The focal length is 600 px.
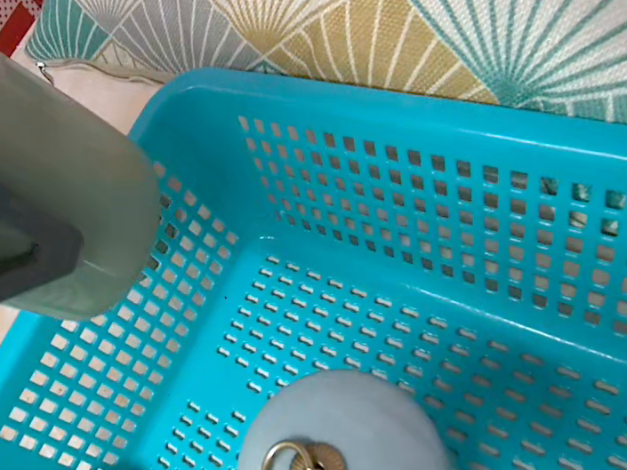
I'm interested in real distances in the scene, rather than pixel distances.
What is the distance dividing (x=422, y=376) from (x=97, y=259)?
0.18 metres

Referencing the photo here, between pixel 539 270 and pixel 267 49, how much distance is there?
0.16 metres

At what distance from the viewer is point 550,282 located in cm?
29.2

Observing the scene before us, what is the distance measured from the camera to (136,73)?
387mm

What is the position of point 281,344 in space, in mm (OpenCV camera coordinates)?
(-20, 61, 356)

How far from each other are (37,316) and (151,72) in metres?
0.17

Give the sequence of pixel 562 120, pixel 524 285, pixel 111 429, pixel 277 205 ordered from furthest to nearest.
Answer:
1. pixel 277 205
2. pixel 111 429
3. pixel 524 285
4. pixel 562 120

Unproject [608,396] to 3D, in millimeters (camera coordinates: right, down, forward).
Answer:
(125, 69, 295)

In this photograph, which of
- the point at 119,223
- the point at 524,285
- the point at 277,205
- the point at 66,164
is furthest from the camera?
the point at 277,205

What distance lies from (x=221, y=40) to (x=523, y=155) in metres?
0.16

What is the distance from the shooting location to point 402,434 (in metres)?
0.22

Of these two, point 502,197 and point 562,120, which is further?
point 502,197

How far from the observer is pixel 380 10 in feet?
0.92

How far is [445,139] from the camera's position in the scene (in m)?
0.27

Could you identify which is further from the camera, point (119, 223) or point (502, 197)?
point (502, 197)

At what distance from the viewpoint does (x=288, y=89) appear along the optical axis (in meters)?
0.30

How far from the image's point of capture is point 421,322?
0.34 metres

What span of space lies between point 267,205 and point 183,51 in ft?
0.32

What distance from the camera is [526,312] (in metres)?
0.31

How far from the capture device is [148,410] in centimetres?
34.3

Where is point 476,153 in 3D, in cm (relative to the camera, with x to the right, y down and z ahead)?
(6.0, -2.8, 26.3)

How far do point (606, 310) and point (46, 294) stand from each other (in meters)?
0.23

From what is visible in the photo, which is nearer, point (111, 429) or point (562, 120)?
point (562, 120)
